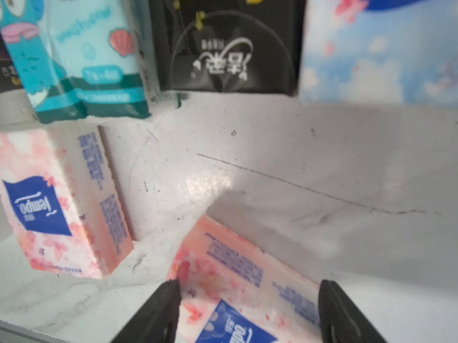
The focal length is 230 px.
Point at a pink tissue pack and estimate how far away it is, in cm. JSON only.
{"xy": [45, 164], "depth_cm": 9.9}
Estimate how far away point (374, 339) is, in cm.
6.6
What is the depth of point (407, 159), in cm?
8.2
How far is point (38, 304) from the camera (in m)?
0.208
